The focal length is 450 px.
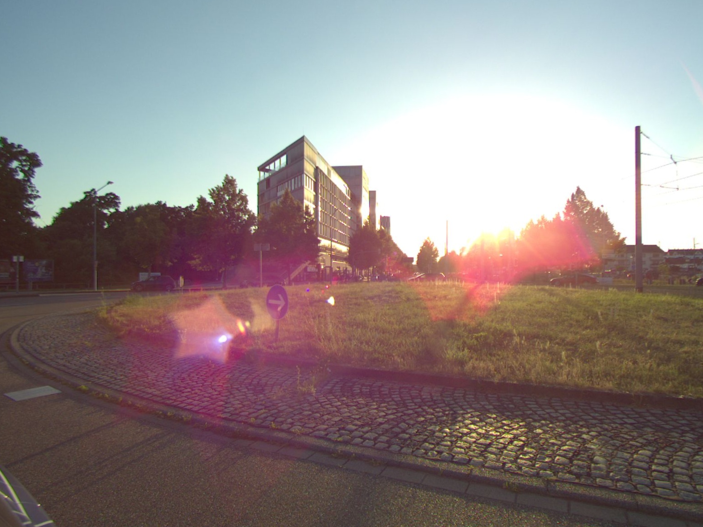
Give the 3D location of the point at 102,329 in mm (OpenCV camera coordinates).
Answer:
(-6008, 1547, 11128)

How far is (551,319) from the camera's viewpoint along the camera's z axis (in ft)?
30.5

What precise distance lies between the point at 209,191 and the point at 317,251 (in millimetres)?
15926

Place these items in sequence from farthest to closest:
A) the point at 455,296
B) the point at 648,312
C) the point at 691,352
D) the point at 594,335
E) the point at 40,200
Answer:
the point at 40,200
the point at 455,296
the point at 648,312
the point at 594,335
the point at 691,352

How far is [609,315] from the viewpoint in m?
10.2

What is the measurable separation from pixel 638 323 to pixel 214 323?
29.8 feet

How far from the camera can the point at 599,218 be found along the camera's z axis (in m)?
67.0

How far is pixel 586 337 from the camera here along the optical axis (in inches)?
293

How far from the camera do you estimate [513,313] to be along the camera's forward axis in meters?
9.95

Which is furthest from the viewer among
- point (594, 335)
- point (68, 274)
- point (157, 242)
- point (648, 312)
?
point (68, 274)

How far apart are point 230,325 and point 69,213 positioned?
72.8 m

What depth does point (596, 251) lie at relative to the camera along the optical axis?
67.0m

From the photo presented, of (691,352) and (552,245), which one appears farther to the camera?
(552,245)

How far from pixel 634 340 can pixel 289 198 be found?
56.4m

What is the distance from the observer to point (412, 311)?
11654mm

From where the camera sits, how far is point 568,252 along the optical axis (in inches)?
2776

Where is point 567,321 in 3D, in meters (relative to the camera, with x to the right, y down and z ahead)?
(4.64, 1.20, 9.56)

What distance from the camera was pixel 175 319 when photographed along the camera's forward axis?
11.6 metres

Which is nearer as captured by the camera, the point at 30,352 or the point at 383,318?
the point at 30,352

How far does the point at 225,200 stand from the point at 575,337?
51.6 metres

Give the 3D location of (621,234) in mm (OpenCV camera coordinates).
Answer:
(41659, -4355, 68413)

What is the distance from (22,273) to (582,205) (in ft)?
250

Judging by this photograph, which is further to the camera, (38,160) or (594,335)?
(38,160)
